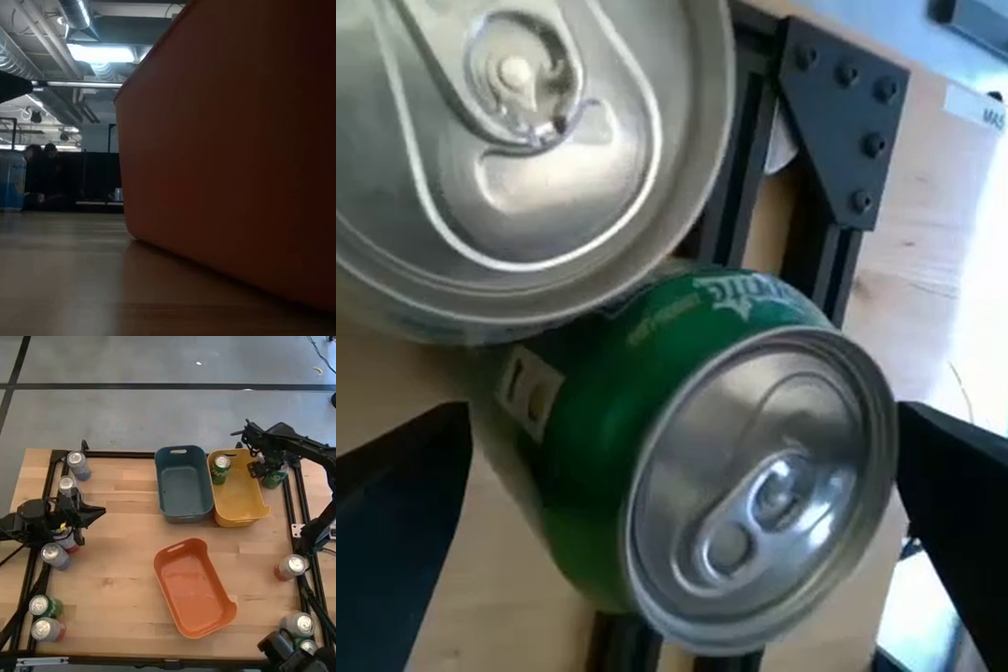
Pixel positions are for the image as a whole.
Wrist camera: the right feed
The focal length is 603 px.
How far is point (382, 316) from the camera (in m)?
0.074
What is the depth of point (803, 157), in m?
0.217
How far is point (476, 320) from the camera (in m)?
0.075
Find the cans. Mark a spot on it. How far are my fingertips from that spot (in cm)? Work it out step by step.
Where the fingertips would meet: pixel (689, 438), depth: about 10.9 cm
Cans: pixel (736, 469), depth: about 9.4 cm
Ahead = object depth - fingertip depth = 9.4 - 10.9 = -1.5 cm
Right of the fingertips: about 0.6 cm
Down from the fingertips: about 0.2 cm
Distance = sqrt(ahead^2 + right^2 + down^2) = sqrt((-1.5)^2 + 0.6^2 + 0.2^2) = 1.6 cm
